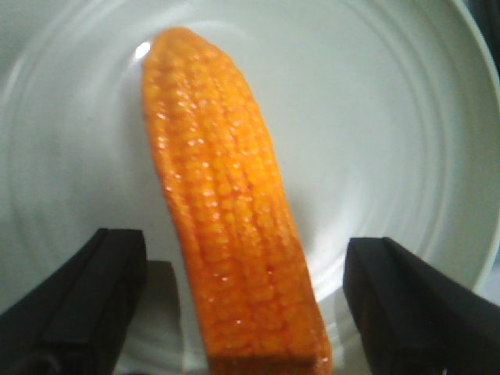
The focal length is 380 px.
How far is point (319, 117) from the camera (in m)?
0.158
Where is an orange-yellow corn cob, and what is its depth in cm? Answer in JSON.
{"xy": [261, 322], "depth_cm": 11.1}
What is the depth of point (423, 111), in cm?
16.1
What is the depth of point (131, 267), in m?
0.096
